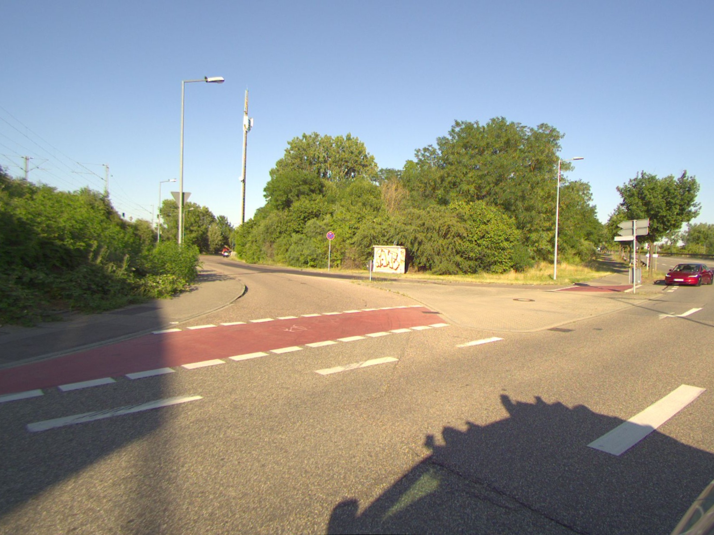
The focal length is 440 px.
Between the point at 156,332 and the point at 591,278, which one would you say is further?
the point at 591,278

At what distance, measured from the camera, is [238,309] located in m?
11.3

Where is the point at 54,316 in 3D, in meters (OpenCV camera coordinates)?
(-5.99, 0.94, 8.98)

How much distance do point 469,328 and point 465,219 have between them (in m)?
25.8

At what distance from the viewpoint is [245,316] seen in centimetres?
1023

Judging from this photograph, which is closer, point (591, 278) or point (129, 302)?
point (129, 302)

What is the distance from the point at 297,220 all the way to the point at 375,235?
10358mm

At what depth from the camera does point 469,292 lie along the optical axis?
18.2 m

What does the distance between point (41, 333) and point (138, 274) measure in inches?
290

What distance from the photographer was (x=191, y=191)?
20.0 m

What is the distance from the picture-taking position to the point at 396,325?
9.51m

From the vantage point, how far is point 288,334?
8339 mm

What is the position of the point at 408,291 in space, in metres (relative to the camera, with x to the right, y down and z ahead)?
(2.10, 0.93, 18.01)

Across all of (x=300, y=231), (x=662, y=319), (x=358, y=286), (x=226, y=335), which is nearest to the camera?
(x=226, y=335)

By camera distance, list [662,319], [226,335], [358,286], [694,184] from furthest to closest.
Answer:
[694,184]
[358,286]
[662,319]
[226,335]

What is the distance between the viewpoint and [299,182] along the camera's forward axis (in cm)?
4865

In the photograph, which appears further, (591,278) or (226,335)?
(591,278)

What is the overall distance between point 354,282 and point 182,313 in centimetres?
1241

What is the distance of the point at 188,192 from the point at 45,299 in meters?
11.6

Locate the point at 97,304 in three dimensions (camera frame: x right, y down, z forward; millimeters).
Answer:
(-5936, 803, 10317)

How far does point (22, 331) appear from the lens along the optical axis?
7829 millimetres

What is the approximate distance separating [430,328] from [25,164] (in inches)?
3278

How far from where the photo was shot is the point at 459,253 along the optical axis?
33.7m
